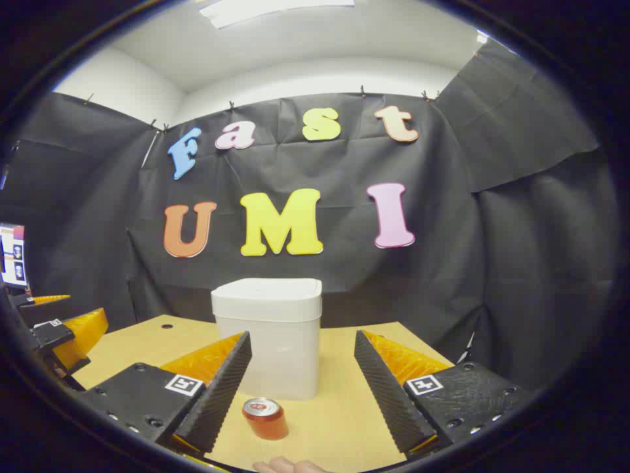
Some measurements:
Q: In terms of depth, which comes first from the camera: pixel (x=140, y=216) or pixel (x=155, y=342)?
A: pixel (x=155, y=342)
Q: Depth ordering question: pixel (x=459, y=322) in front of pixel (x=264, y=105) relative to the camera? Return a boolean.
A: True
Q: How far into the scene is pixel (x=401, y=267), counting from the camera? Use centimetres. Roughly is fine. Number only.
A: 81
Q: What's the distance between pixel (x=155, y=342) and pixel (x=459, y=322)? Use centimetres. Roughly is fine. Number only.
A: 127
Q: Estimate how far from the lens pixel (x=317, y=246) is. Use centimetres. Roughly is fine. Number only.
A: 86
